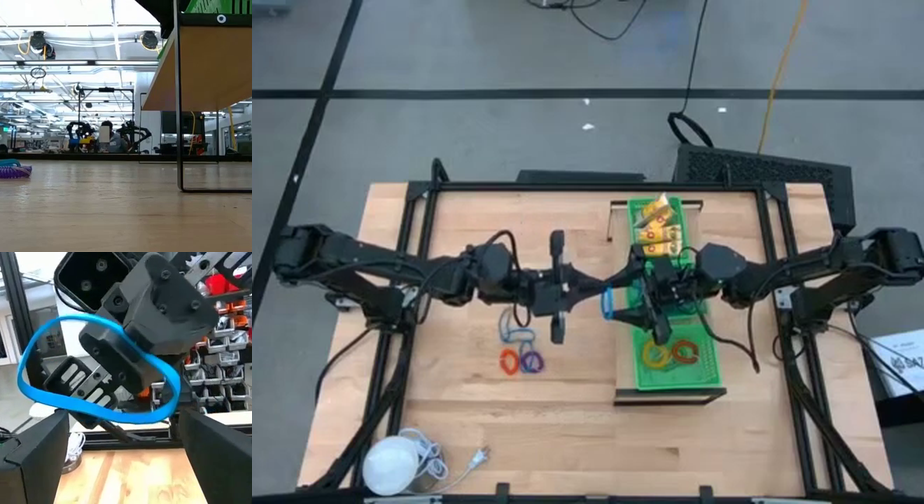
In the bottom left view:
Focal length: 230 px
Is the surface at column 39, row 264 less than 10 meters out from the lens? Yes.
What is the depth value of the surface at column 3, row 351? Roughly 5.11 meters.
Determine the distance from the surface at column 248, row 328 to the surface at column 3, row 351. Best guess: 5.01 meters.
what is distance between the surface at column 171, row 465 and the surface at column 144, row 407 About 2.10 meters, straight-line.
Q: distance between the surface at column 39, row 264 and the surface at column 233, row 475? Roughly 5.26 meters.
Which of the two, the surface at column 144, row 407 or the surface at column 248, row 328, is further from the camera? That's the surface at column 144, row 407.
